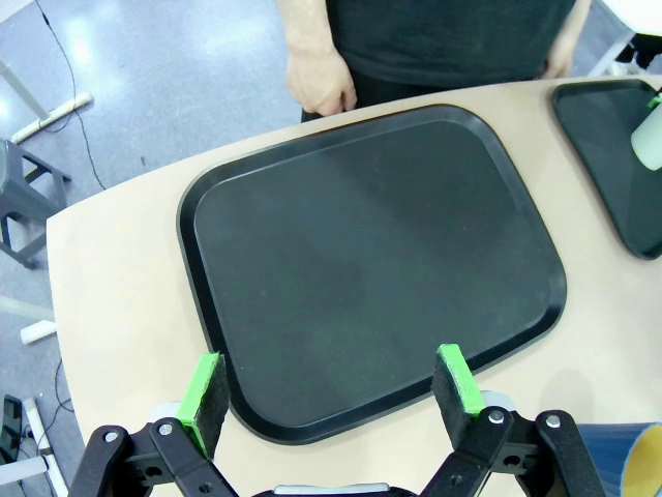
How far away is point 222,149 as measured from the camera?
1.181ft

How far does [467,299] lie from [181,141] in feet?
4.426

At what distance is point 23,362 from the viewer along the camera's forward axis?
1.090 metres

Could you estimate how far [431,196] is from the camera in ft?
1.172

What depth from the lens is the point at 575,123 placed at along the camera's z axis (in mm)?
407

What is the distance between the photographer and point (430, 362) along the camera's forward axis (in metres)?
0.313

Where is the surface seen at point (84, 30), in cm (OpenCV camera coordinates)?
(-141.0, -128.3, 153.5)

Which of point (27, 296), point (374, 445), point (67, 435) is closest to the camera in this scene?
point (374, 445)

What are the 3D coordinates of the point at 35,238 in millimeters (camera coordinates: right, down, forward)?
(-1223, -65, 1216)

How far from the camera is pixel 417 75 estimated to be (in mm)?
424

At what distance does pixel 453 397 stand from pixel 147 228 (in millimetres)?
320

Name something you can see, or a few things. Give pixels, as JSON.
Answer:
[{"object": "mug", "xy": [626, 460]}]

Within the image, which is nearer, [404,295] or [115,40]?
[404,295]

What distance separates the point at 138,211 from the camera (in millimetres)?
339

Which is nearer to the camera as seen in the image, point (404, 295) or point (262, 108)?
point (404, 295)

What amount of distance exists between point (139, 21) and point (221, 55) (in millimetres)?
641

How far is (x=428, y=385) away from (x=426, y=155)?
22.6 cm

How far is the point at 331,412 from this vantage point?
0.296 meters
